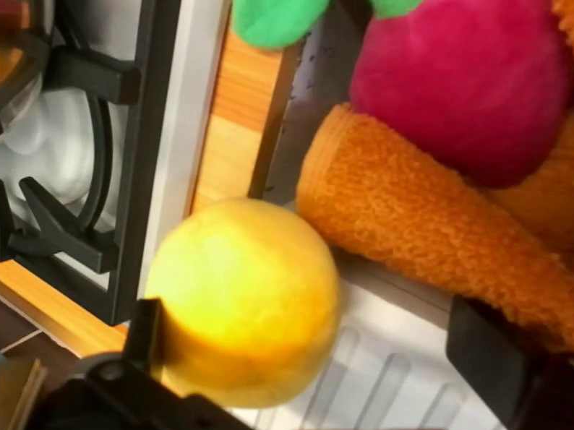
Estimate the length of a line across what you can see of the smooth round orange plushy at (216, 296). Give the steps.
True size ≈ 5.6 cm
Endpoints: (149, 279), (338, 328)
Size in pixels = √((338 − 149)² + (328 − 279)²) = 195 px
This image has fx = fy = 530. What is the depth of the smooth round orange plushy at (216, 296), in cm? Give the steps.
Depth = focal length × true size ÷ size in pixels = 530 × 5.6 ÷ 195 = 15.2 cm
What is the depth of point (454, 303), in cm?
15.8
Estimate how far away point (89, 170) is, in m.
0.20
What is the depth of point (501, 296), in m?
0.14
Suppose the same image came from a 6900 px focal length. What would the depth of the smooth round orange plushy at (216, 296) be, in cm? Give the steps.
Depth = focal length × true size ÷ size in pixels = 6900 × 5.6 ÷ 195 = 198.2 cm
